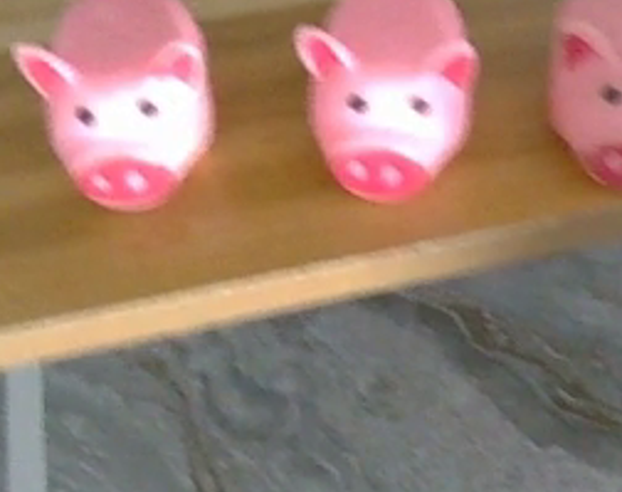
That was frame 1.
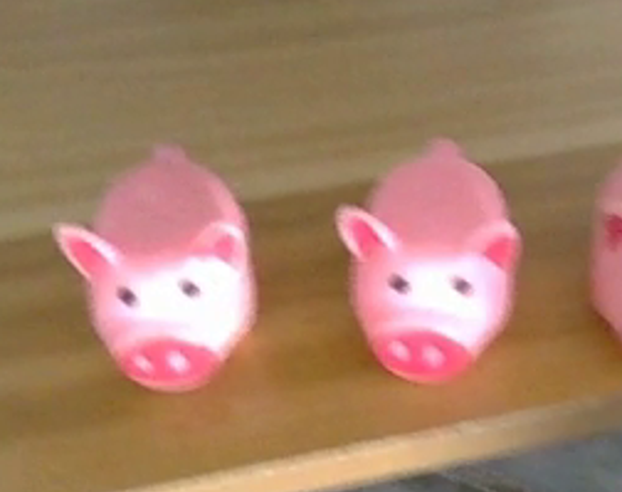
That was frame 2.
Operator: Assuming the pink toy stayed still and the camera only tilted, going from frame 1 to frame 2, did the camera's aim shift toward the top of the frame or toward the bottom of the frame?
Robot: toward the top of the frame
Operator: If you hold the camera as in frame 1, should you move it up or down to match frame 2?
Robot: up
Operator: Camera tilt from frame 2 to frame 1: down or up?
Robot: down
